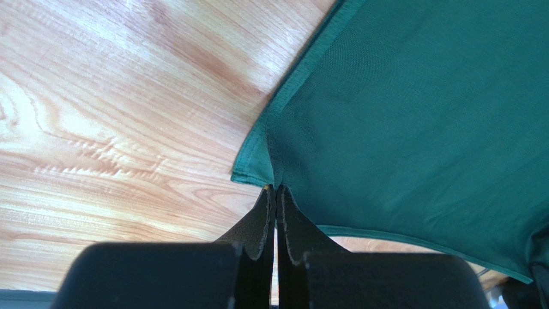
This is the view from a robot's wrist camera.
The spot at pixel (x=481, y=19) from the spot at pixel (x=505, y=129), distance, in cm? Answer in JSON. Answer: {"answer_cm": 10.6}
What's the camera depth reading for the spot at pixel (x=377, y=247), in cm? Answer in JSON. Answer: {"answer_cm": 30.5}
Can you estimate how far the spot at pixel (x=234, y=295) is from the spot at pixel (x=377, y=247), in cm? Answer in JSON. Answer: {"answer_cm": 30.6}
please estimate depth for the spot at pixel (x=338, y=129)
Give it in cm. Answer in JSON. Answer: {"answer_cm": 17.7}
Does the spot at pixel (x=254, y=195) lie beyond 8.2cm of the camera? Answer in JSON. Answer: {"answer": true}
